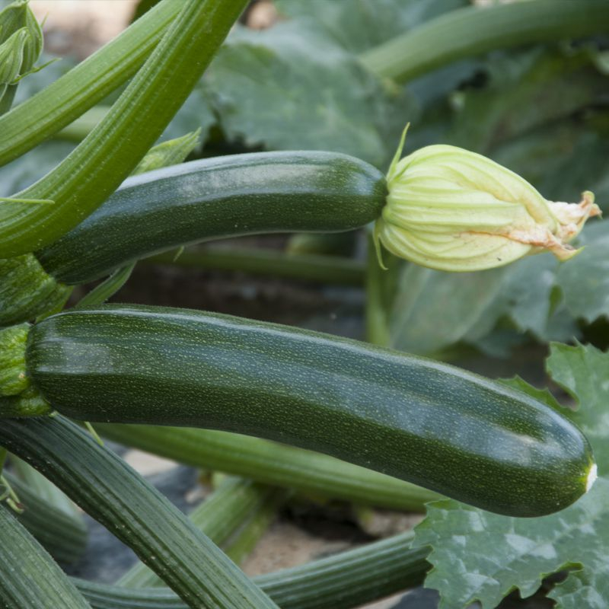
What does the zucchini at 313,401 measure across? A rough figure will do. Answer in a sentence. The width across the zucchini at 313,401 works out to 4 cm.
How long is the zucchini at 313,401, as best you can tell? A rough figure will do. Answer in a sentence. End to end, the zucchini at 313,401 spans about 19 cm.
How much jaw opening does the yellow flower require? A rough figure will do. Answer in a sentence. The yellow flower is approximately 4 cm in width.
Find the distance between the zucchini at 313,401 and the camera. A rough figure will do. Answer in a sentence. From the lens, the zucchini at 313,401 is about 52 cm away.
How long would the yellow flower be if I held it up to a ruler? A rough figure will do. Answer in a sentence. A ruler laid along the yellow flower would read about 7 cm.
